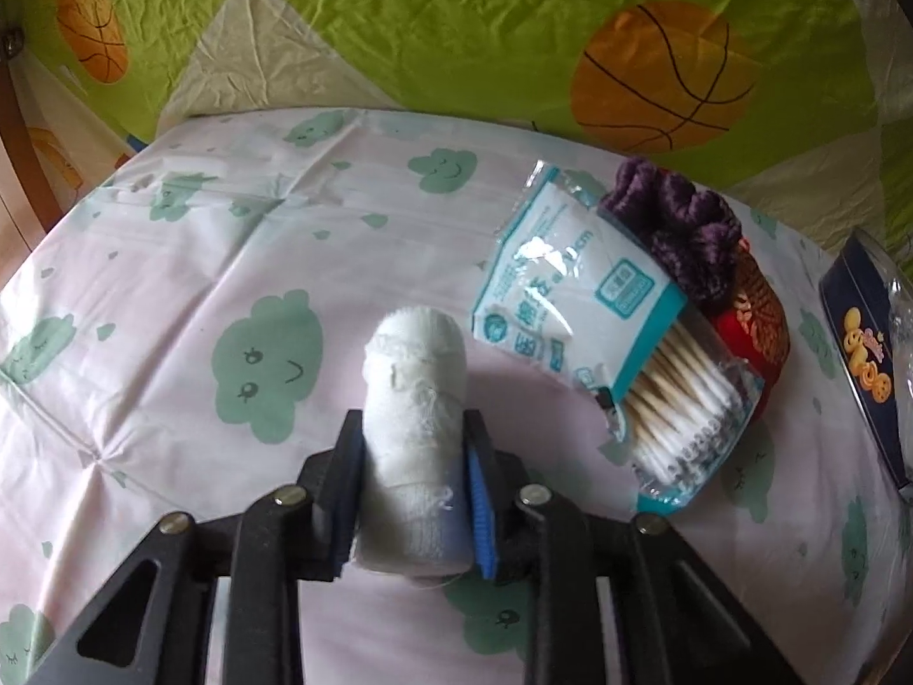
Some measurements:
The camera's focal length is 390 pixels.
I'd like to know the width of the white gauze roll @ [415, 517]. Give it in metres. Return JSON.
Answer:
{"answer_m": 0.026}
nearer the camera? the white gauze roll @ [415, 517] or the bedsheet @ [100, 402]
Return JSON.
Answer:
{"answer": "white gauze roll"}
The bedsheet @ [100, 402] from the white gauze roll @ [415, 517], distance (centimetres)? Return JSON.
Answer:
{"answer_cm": 14.2}
